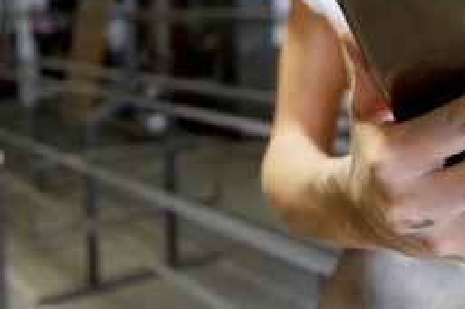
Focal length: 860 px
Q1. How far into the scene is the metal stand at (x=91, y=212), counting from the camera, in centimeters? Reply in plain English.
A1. The distance between the lens and the metal stand at (x=91, y=212) is 409.1 centimeters.

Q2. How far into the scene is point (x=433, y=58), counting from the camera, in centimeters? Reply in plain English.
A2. The distance between the lens and point (x=433, y=58) is 96.9 centimeters.

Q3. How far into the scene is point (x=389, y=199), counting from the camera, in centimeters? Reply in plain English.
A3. The distance between the lens and point (x=389, y=199) is 102.8 centimeters.

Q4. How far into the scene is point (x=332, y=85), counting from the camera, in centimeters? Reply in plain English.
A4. The distance between the lens and point (x=332, y=85) is 146.3 centimeters.

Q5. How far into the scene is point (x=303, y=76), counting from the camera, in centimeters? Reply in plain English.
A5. The distance between the lens and point (x=303, y=76) is 146.3 centimeters.

